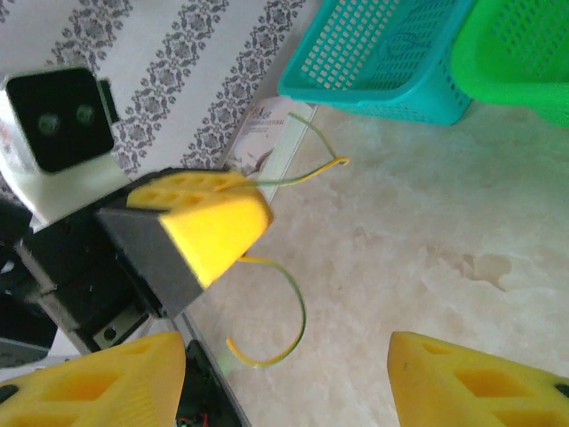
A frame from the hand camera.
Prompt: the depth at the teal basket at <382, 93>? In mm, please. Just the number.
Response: 308

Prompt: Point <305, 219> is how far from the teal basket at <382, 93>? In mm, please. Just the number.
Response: 224

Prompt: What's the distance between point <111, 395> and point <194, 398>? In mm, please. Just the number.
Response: 461

